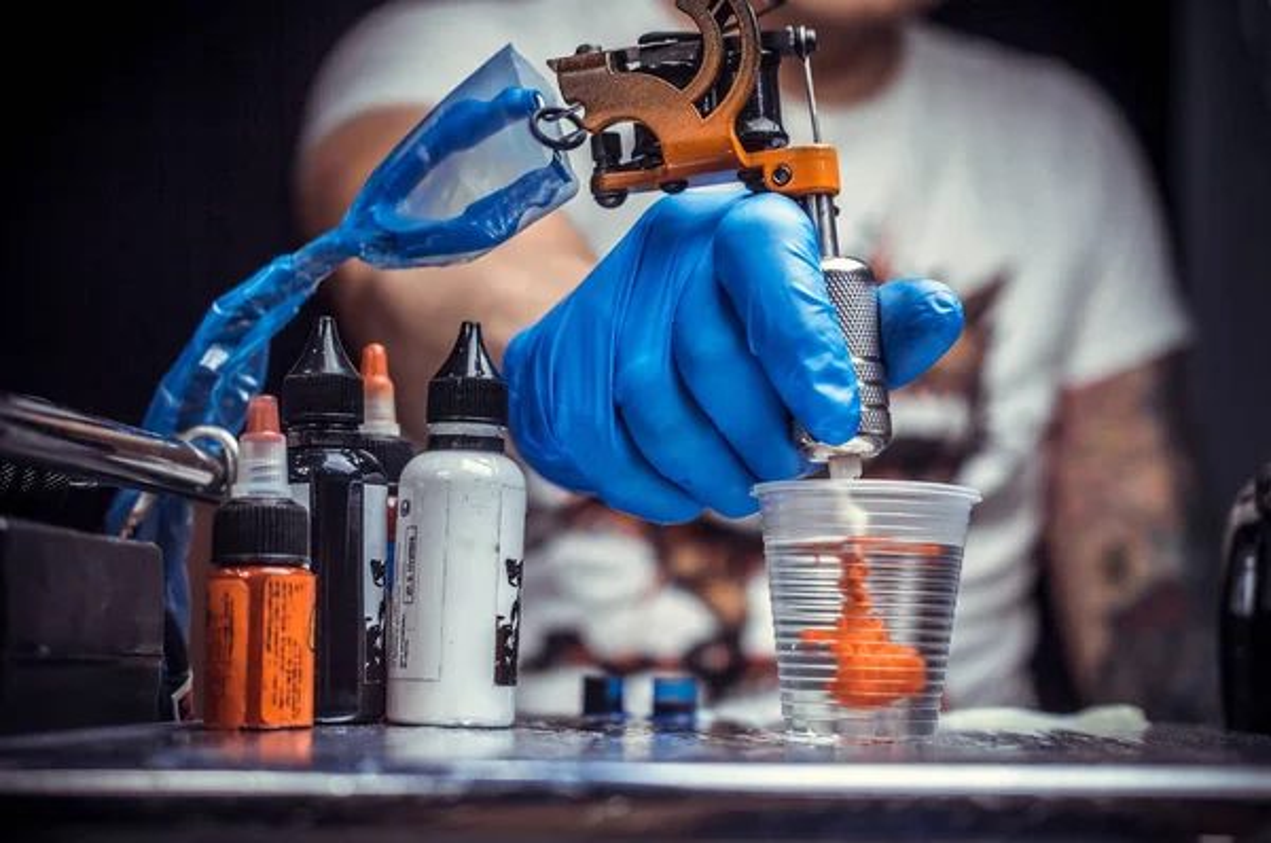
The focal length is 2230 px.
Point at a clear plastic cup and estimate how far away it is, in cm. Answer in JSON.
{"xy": [863, 602], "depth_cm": 63.9}
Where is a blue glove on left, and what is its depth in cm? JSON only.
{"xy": [704, 359], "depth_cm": 73.8}
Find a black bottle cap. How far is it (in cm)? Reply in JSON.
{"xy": [323, 382], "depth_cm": 70.0}
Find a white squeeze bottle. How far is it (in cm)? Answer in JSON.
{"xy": [460, 555], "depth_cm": 67.6}
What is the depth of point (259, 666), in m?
0.641
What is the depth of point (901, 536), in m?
0.641
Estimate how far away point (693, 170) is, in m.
0.703
